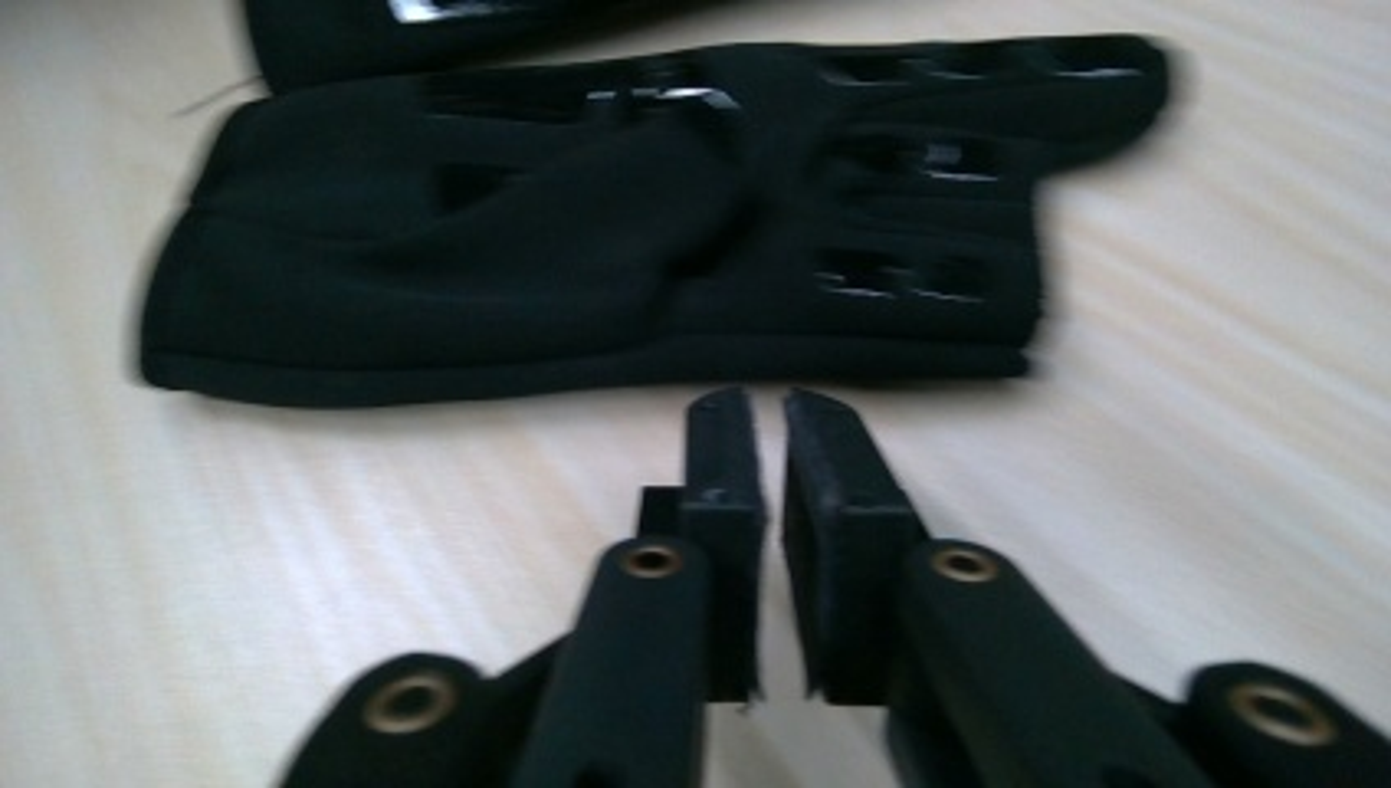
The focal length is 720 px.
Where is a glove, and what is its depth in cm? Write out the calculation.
Position in the image: (726, 211)
Edges: (169, 243), (1031, 203)
Size in the image = sqrt((1031 - 169)^2 + (243 - 203)^2) = 863 px
Real size ≈ 18.0 cm
Depth = focal length * real size / size in the image = 720 * 18.0 / 863 = 15.0 cm
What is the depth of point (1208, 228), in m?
0.147
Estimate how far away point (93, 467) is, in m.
0.151
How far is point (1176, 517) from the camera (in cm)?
12.1
